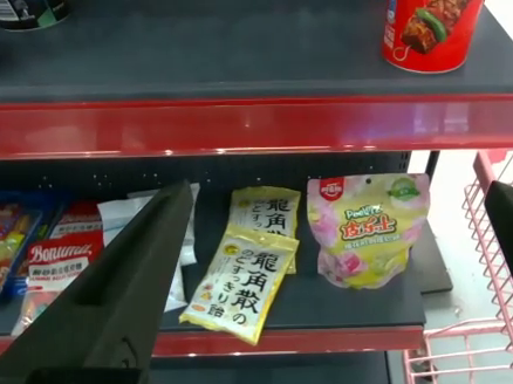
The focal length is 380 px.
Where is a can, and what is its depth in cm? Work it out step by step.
Pixel: (430, 25)
Edge pixels: (384, 33), (472, 33)
Size in the image = 472 - 384 = 88 px
Real size ≈ 6.3 cm
Depth = focal length · real size / size in the image = 380 · 6.3 / 88 = 27.2 cm
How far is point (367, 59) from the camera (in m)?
0.300
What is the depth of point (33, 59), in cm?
30.6
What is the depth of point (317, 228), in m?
0.570
